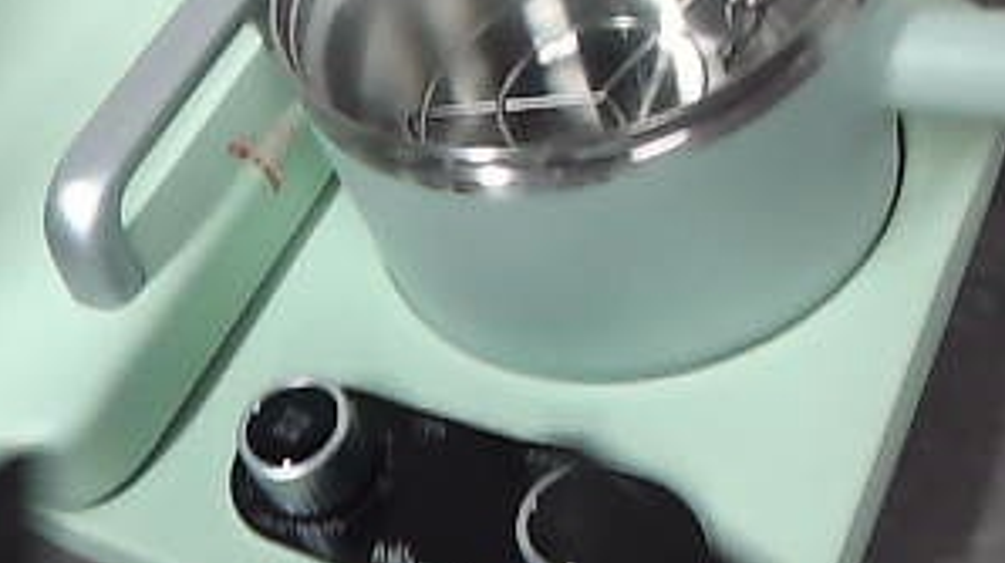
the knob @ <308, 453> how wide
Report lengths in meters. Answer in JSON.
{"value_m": 0.033}
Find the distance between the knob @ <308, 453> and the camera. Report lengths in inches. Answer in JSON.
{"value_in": 15.9}
